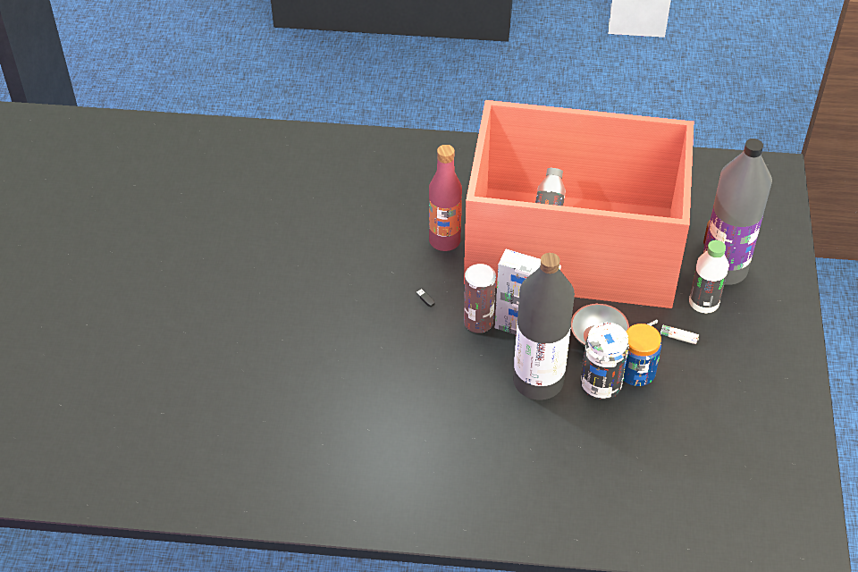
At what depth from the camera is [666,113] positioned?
4164mm

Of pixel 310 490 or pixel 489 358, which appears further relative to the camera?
pixel 489 358

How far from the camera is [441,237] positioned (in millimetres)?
2540

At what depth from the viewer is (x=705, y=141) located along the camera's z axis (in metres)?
4.084

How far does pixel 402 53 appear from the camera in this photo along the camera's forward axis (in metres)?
4.351

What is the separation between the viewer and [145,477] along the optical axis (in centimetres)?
224.3

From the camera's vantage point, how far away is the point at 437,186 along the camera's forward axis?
245.5cm

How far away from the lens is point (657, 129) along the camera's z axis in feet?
8.160

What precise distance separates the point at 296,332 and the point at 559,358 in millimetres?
485

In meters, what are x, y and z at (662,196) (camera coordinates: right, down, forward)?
(0.446, -0.171, 2.612)

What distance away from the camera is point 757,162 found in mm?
2315

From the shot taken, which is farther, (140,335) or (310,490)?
(140,335)

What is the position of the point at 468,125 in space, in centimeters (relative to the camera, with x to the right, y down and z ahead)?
(12.0, -48.4, 413.2)

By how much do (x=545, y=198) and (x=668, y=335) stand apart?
329 mm

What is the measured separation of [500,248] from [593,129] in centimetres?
29.4

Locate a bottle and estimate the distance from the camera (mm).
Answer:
(445, 203), 2470 mm

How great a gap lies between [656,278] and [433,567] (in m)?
1.066

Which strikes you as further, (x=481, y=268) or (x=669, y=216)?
(x=669, y=216)
